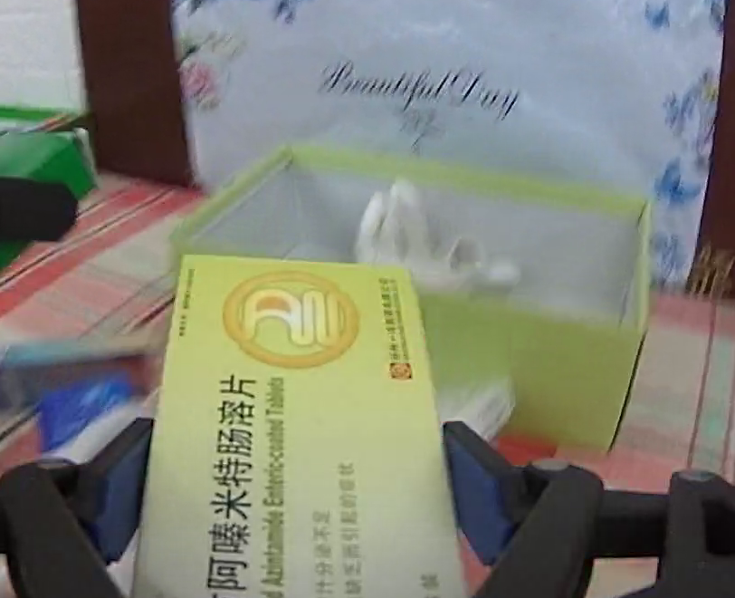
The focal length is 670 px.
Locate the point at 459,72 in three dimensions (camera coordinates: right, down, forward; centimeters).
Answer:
(7.3, -17.3, 49.7)

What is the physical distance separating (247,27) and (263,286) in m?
0.469

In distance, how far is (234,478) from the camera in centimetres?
11.9

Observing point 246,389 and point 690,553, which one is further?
point 246,389

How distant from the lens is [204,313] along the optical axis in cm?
14.7

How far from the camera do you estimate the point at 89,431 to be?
28.4cm

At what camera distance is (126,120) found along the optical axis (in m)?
0.674

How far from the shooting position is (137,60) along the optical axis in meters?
0.629

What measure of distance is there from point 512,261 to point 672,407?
157 millimetres

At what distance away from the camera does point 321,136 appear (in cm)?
57.6

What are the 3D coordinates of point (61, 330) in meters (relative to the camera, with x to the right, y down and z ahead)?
(-0.221, 0.024, 0.453)

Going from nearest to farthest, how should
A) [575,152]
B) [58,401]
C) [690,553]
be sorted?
[690,553], [58,401], [575,152]

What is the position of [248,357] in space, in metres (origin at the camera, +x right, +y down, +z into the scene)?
(-0.025, 0.012, 0.140)

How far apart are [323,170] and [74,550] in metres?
0.450

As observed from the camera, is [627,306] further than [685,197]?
No

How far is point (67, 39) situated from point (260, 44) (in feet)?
0.963

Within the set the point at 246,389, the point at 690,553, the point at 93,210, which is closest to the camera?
the point at 690,553

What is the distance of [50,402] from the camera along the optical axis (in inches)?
12.42

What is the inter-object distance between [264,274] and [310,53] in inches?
17.01

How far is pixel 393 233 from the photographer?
458 millimetres

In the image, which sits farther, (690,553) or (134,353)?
(134,353)

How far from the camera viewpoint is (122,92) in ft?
2.166

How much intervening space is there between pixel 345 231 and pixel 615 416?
10.30 inches
